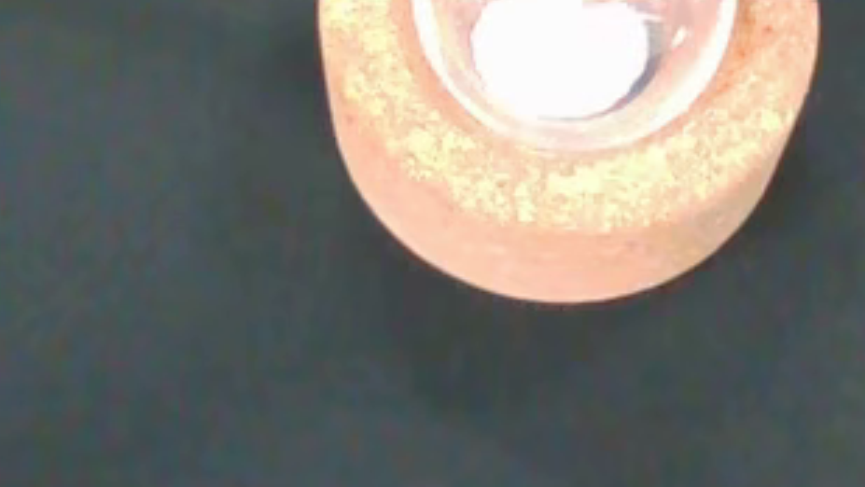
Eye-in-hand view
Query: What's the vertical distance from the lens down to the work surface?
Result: It's 26.0 cm up.
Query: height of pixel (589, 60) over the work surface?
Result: It's 3.2 cm up.
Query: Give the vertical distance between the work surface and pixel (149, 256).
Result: It's 0.0 cm up.
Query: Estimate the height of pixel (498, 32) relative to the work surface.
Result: Its height is 3.4 cm.
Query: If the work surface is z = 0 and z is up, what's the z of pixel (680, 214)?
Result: Its height is 2.5 cm.
